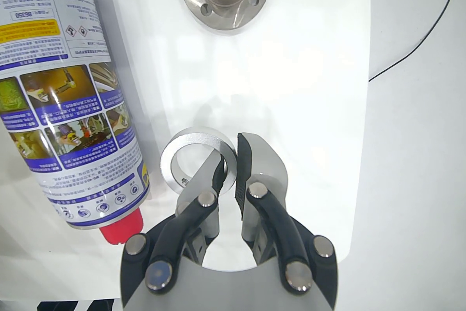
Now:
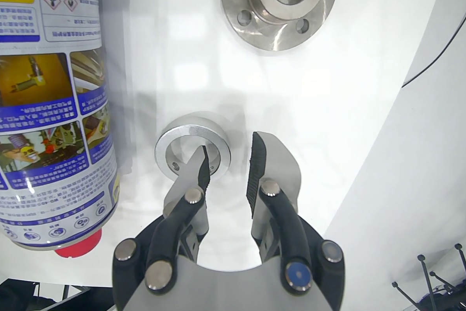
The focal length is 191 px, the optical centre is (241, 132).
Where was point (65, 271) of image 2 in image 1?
hidden
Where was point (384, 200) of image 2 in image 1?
[444, 173]
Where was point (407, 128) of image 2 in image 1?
[443, 87]
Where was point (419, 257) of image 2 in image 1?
out of view
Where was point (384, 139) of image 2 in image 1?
[421, 105]
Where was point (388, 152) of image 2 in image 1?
[430, 119]
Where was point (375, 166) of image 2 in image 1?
[420, 137]
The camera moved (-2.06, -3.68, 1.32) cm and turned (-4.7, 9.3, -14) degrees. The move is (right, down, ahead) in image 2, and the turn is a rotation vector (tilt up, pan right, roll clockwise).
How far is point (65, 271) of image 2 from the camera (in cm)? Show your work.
Same point in image 1: hidden, so can't triangulate
Depth by eye: about 21.6 cm
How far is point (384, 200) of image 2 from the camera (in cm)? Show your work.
Same point in image 1: (444, 173)
Lens distortion: too large to triangulate
Depth by eye: about 99.2 cm
